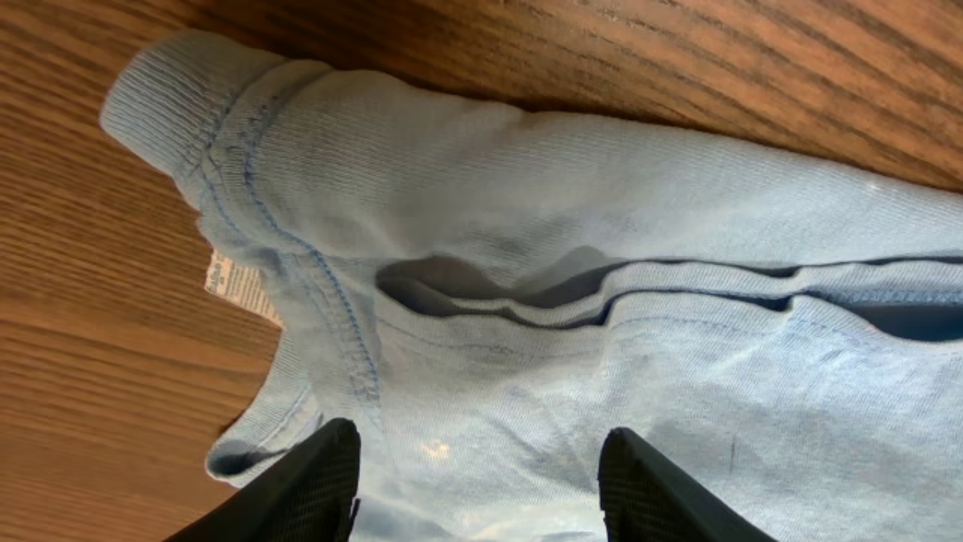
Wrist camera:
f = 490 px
Operator: Which way in the onboard image, up or down, gets the tool pointing at the denim garment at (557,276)? Reply in plain English.
Robot: Needs to go up.
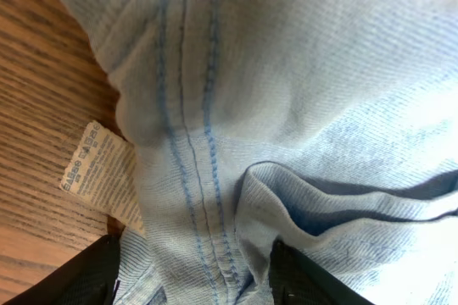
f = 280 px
Operator: Which way in the onboard image, up or down, gets the tool pointing at the label? Reply in plain English.
Robot: Needs to go up.
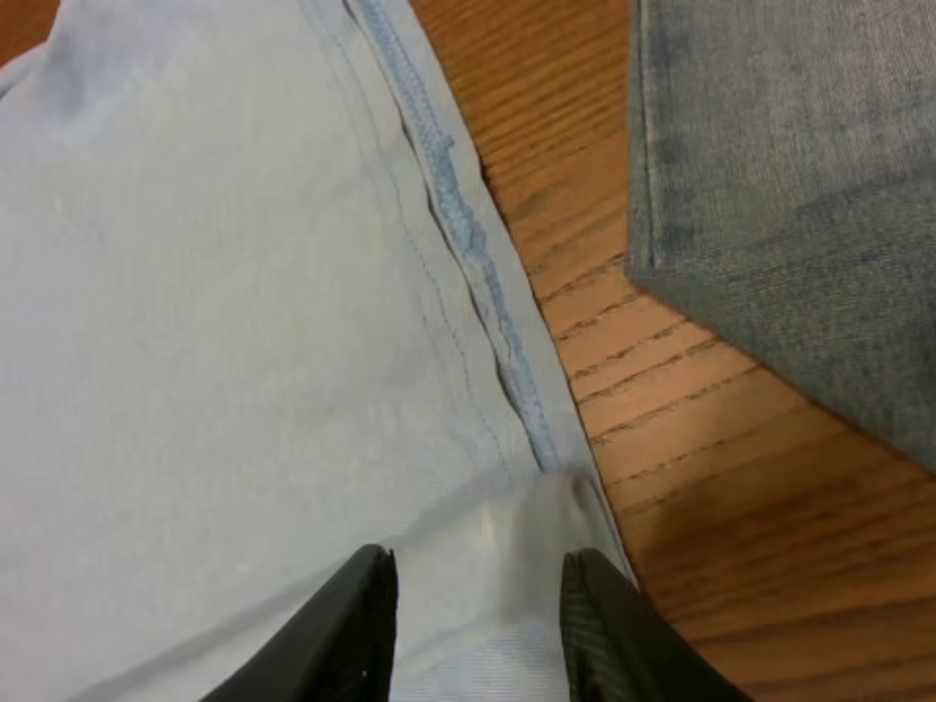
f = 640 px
Operator: Which way in the onboard image, up or down, gets the tool pointing at the denim at (868,147)? Reply in plain English.
Robot: Needs to go up.
